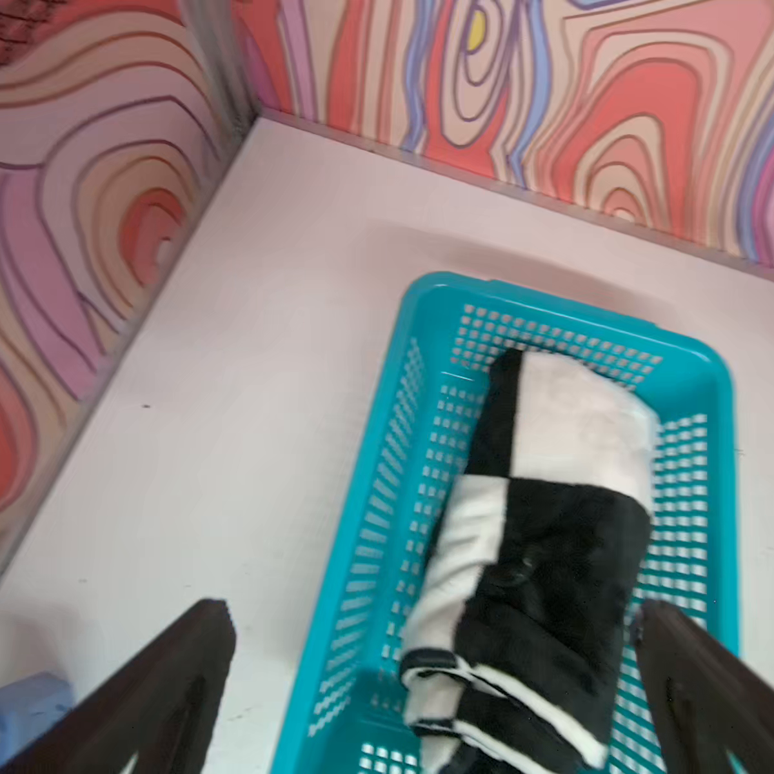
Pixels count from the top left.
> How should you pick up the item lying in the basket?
Pinch a raised fold of the soft fabric and lift it straight up so it clears the basket's sides.
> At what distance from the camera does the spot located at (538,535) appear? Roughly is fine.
About 30 cm.
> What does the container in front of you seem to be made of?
It seems to be made of molded plastic.
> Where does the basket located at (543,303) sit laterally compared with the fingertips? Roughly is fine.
Approximately 9 cm right.
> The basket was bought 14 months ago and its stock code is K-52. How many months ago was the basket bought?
14 months ago
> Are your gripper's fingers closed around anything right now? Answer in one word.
No
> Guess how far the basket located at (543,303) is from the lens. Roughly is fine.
The depth is 34 cm.
